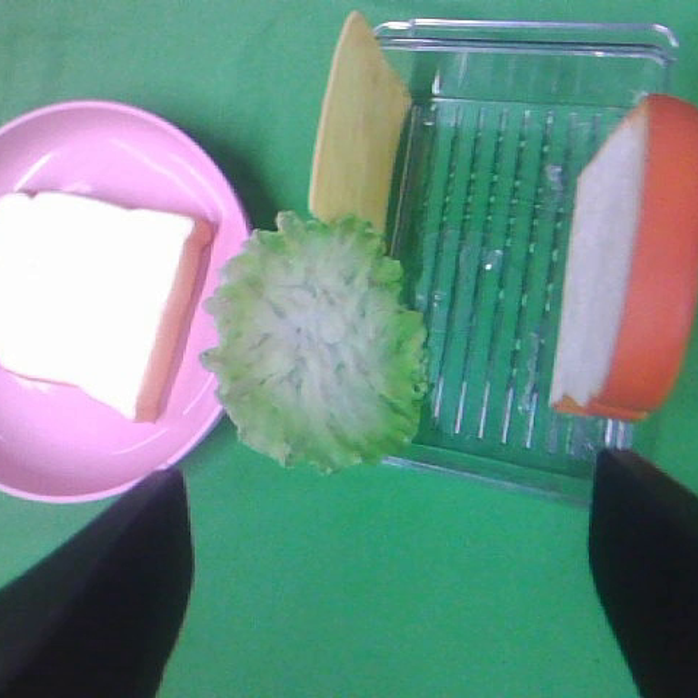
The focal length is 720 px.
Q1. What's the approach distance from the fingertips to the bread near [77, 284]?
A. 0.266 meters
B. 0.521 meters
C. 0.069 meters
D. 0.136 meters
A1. A

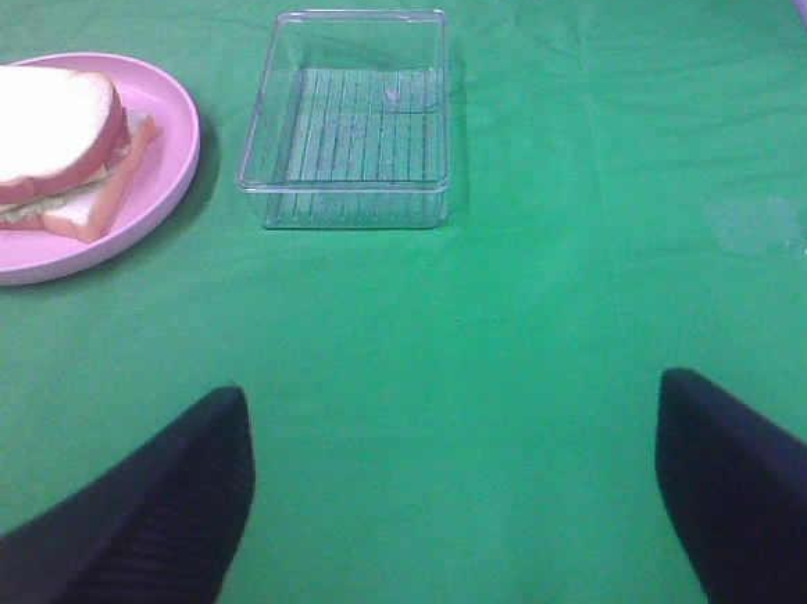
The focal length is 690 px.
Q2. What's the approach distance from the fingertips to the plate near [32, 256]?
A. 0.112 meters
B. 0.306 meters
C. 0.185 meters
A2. B

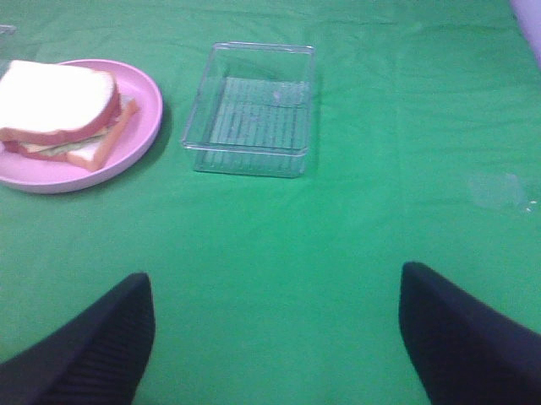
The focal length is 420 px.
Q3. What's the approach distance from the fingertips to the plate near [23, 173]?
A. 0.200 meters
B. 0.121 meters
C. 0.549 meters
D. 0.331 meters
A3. D

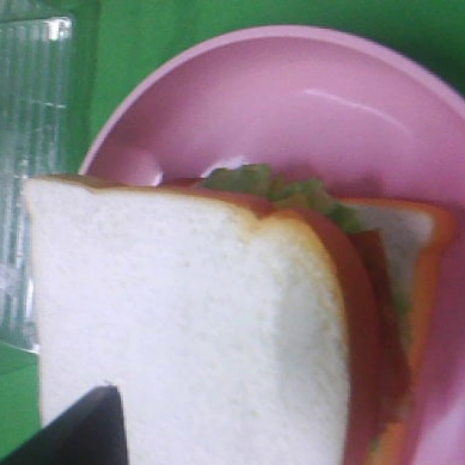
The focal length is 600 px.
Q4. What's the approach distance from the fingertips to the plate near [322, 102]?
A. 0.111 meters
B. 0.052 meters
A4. A

